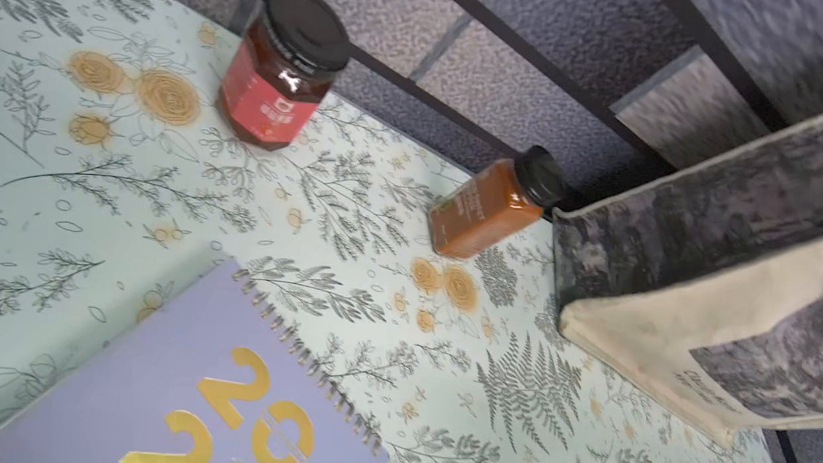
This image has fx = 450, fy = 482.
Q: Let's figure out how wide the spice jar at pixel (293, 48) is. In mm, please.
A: 56 mm
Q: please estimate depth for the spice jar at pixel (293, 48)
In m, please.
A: 0.245 m
